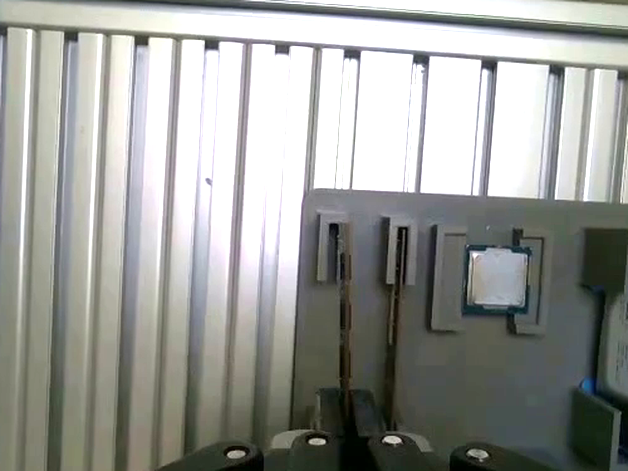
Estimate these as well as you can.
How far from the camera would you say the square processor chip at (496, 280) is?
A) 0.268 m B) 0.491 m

A)

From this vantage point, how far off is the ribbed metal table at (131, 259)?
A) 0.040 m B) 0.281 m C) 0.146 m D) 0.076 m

B)

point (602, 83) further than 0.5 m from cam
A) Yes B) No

B)

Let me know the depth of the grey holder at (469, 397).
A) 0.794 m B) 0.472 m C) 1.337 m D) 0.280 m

D)

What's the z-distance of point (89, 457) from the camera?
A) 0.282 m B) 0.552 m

A)

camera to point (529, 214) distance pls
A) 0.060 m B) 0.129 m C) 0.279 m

C)

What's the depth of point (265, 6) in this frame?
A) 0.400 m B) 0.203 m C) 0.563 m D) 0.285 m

D)

